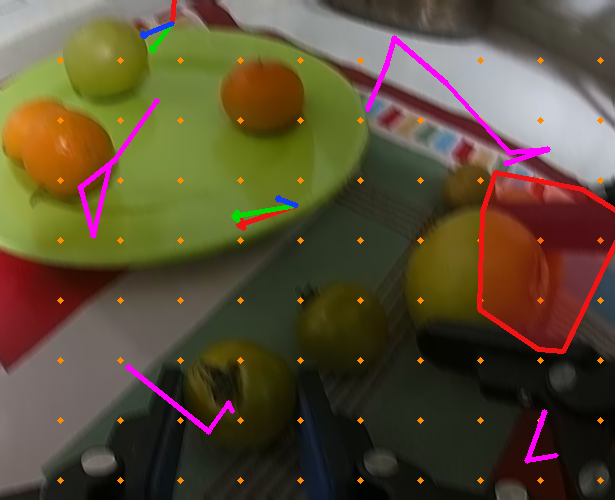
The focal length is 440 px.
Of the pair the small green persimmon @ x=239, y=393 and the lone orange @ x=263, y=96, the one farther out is the lone orange.
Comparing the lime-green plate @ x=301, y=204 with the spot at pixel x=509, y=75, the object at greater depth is the spot at pixel x=509, y=75.
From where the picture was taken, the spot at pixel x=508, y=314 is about 12.2cm away.
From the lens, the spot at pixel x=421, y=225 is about 19.5cm away.
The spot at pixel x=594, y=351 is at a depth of 9.2cm.
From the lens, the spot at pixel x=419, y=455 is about 12.4cm away.
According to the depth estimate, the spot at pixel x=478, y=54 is 38.3cm from the camera.
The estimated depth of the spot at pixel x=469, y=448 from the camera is 12.7cm.
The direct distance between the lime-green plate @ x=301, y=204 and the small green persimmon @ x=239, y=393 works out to 8.3cm.
